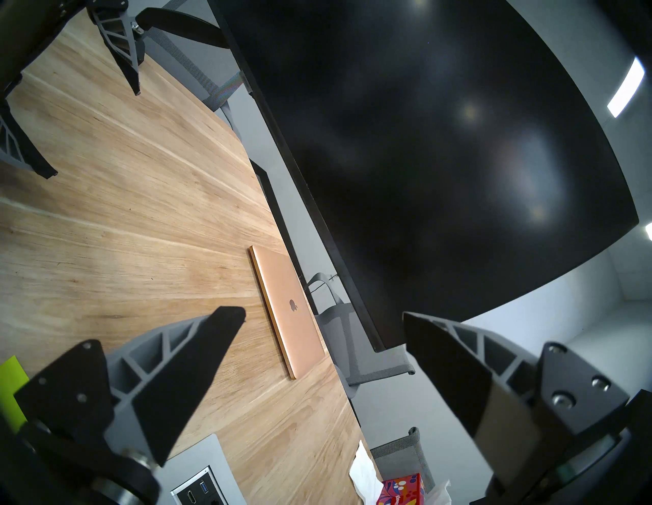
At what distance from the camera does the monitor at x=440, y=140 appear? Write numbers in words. Ten inches
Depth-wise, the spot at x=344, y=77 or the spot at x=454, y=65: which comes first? The spot at x=454, y=65
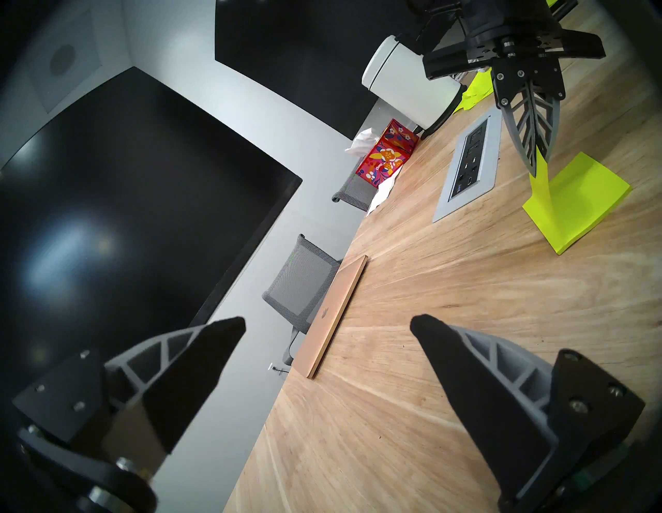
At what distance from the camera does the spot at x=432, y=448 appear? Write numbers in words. Seven inches
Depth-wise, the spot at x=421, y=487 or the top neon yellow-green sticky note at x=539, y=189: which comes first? The spot at x=421, y=487
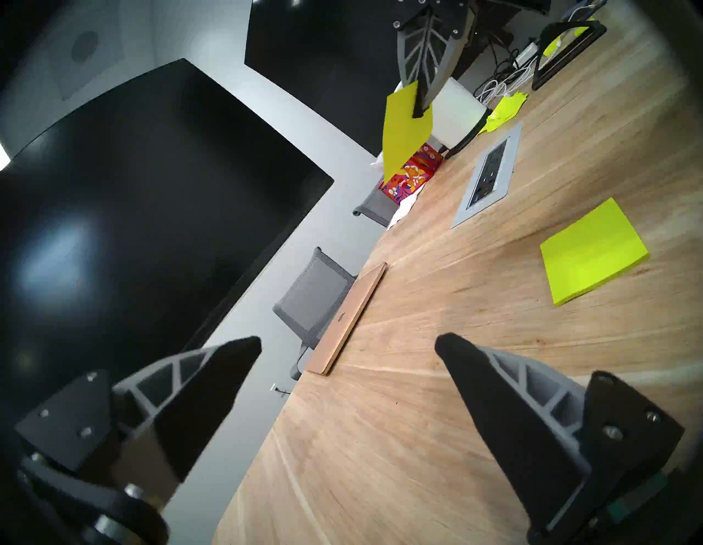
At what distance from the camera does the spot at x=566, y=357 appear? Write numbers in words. Six inches
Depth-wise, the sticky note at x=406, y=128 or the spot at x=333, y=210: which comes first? The sticky note at x=406, y=128
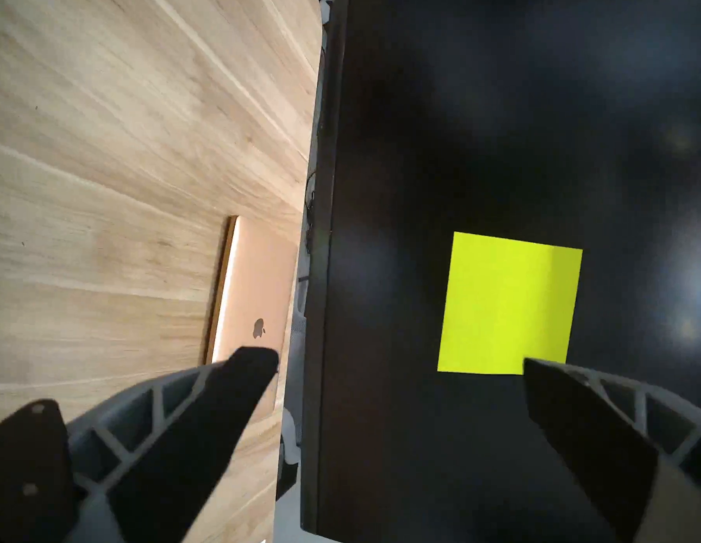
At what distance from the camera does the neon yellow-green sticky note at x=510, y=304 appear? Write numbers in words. Eight inches
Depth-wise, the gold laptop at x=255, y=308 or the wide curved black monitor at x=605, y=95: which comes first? The wide curved black monitor
